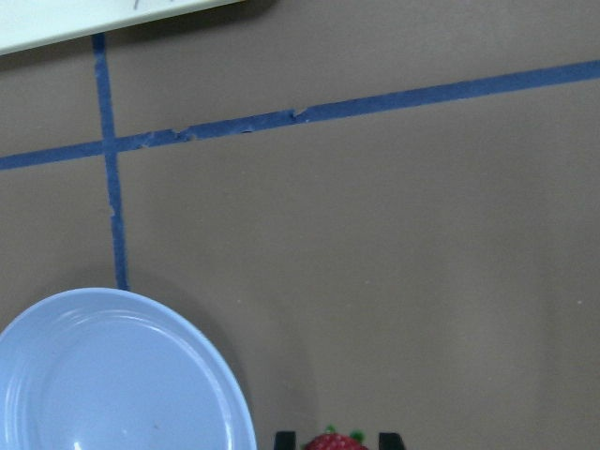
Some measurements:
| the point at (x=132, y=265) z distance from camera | 30.1 cm |
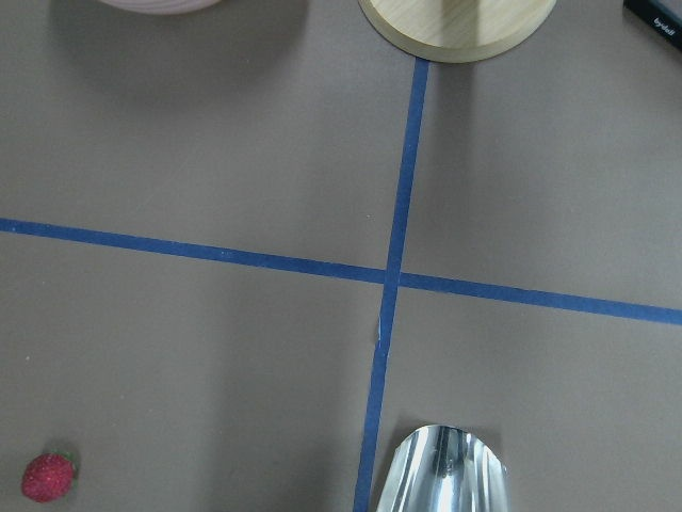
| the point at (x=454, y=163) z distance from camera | 34.9 cm |
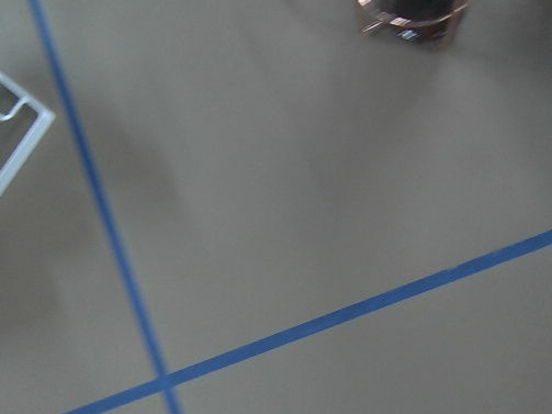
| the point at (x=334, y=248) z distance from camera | 37.8 cm |
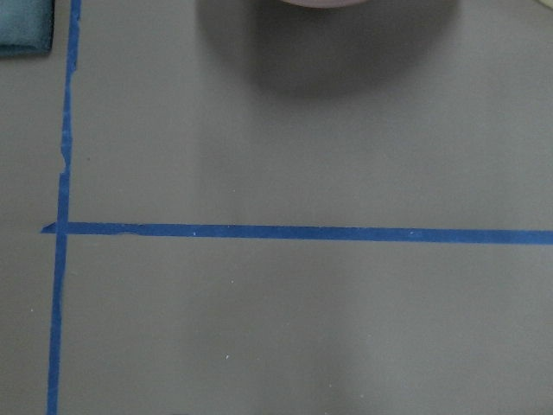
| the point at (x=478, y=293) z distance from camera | 30.1 cm |
